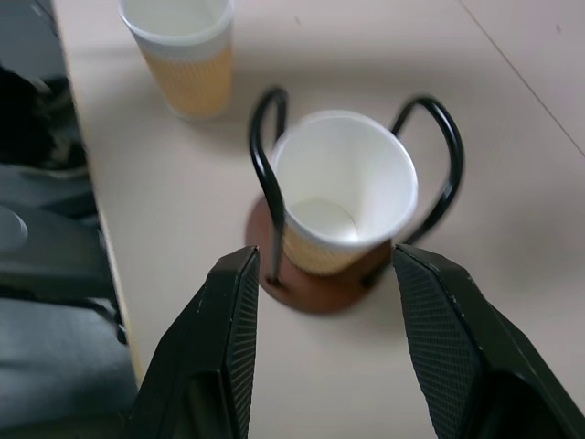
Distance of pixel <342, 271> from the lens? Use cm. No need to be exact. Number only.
25
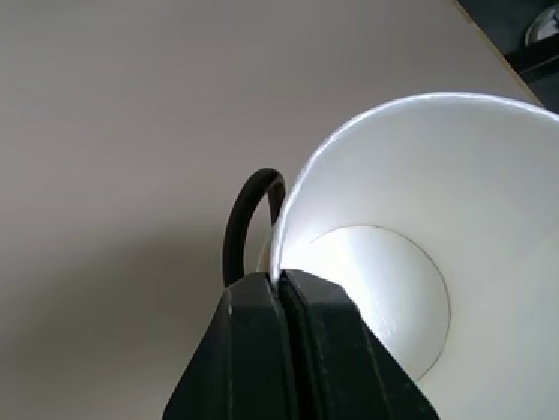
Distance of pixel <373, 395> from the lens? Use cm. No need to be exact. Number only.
6
